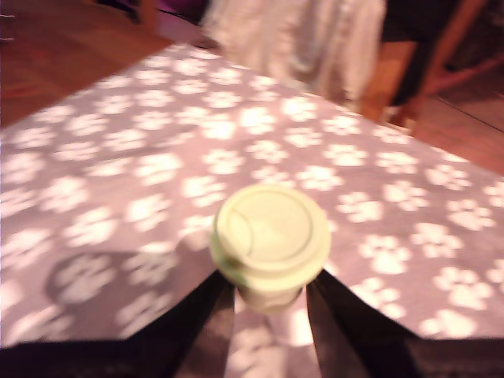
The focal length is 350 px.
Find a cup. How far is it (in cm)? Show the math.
Location: (271, 267)
Edges: (227, 199), (310, 282)
Span in pixels = sqrt((310 - 227)**2 + (282 - 199)**2) = 117 px
True span ~ 3.3 cm
Depth = focal length * true span / span in pixels = 350 * 3.3 / 117 = 9.9 cm
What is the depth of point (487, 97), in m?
1.768
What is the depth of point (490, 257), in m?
0.250
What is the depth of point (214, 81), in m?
0.408
